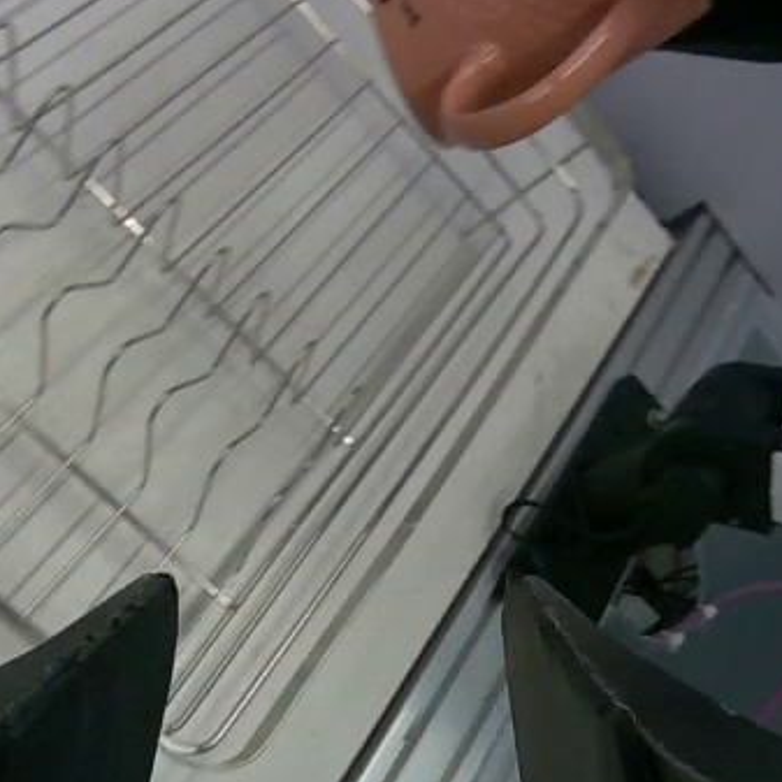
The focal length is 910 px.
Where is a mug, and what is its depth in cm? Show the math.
Pixel: (497, 38)
Edges: (379, 31), (678, 31)
Span in the image = 678 - 379 = 299 px
Actual span: about 10.0 cm
Distance = focal length * actual span / span in the image = 910 * 10.0 / 299 = 30.4 cm
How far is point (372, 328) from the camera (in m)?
0.53
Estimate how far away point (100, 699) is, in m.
0.11
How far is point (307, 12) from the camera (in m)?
0.56
